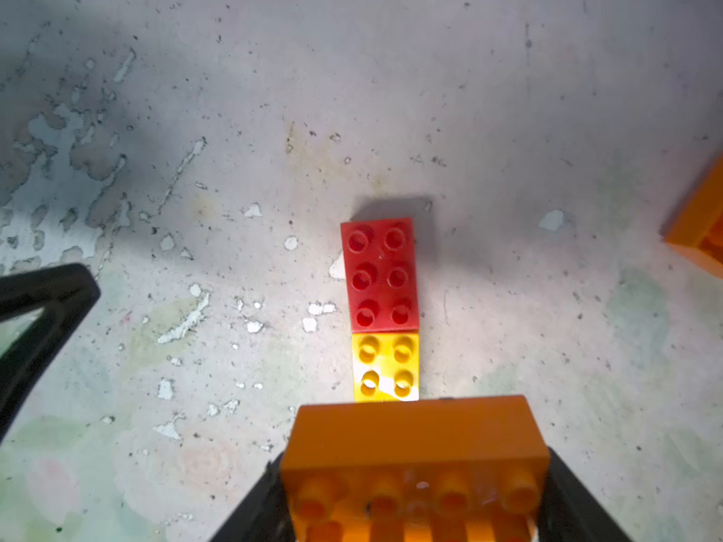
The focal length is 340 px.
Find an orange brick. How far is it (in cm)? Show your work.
Pixel: (417, 473)
Opposite edges: (283, 484), (546, 474)
Span in pixels = √((546 - 283)² + (484 - 474)²) = 263 px
Actual span ≈ 6.3 cm
Distance = focal length · actual span / span in pixels = 340 · 6.3 / 263 = 8.1 cm
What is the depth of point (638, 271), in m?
0.168
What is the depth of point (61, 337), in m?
0.101
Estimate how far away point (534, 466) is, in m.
0.080
